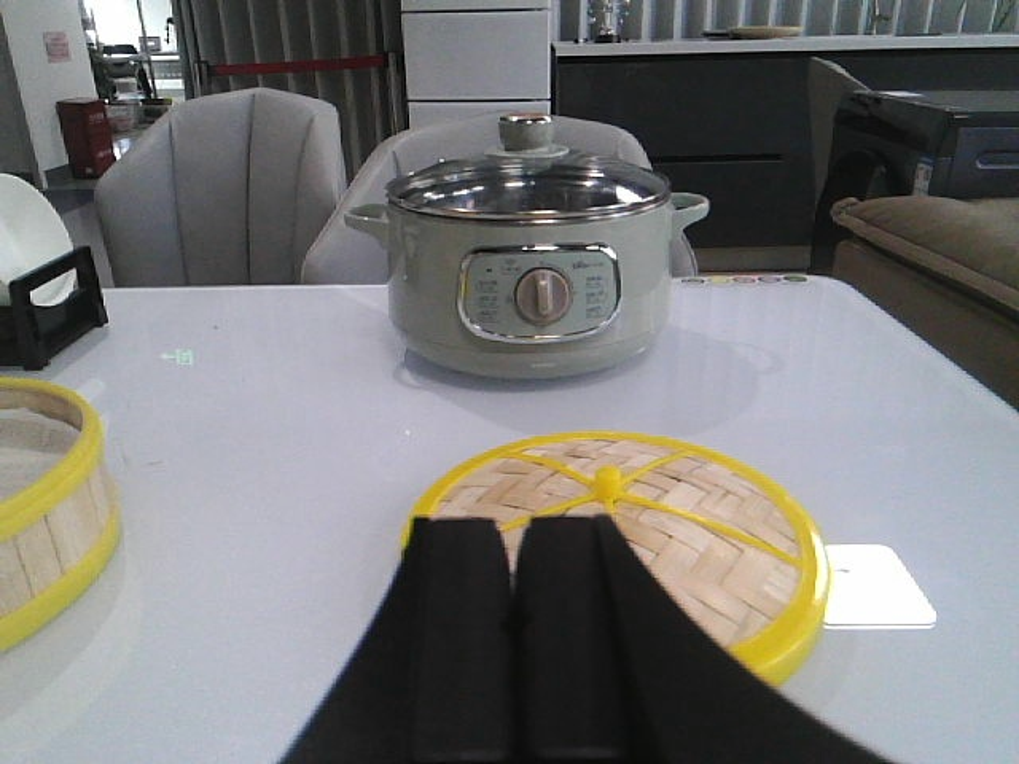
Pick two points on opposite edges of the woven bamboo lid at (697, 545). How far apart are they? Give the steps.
Actual span ≈ 20.8 cm
Opposite edges: (484, 453), (824, 601)
Apparent span = √((824 - 484)² + (601 - 453)²) = 371 px
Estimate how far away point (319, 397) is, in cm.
61.8
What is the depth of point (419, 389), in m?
0.627
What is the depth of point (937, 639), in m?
0.365
